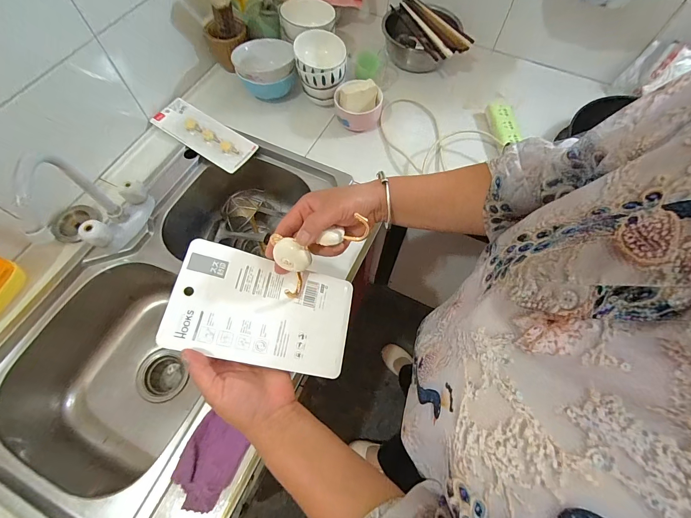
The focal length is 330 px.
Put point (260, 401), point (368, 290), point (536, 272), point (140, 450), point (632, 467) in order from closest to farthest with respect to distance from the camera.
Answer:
point (632, 467), point (536, 272), point (260, 401), point (140, 450), point (368, 290)

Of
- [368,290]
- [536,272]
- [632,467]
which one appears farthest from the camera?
[368,290]

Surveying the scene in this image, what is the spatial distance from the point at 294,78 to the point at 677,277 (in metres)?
0.811

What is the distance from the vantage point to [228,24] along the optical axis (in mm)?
762

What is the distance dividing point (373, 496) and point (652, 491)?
218 mm

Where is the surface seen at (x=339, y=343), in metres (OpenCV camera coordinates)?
(-0.008, 0.102, 0.397)

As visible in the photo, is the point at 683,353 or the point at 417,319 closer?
the point at 683,353

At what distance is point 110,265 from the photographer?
64.7 cm

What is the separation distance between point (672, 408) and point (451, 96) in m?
0.852

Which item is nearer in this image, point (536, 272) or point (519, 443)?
point (519, 443)

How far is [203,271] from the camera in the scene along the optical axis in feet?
1.196

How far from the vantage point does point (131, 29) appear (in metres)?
0.705

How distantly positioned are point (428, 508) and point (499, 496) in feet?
0.374

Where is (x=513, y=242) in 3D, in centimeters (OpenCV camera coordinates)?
(14.6, -1.4, 28.8)

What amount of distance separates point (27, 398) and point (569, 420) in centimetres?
82.8

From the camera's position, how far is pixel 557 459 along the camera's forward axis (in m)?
0.171

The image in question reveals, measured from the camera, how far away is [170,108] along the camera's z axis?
2.593 ft

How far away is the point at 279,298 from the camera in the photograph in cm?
39.0

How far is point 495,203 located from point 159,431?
75.3 centimetres

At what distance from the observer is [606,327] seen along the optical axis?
7.45 inches

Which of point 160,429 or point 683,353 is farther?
point 160,429

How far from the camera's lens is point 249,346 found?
362 millimetres

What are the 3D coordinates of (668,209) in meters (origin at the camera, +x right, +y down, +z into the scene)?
(0.175, -0.027, 0.179)
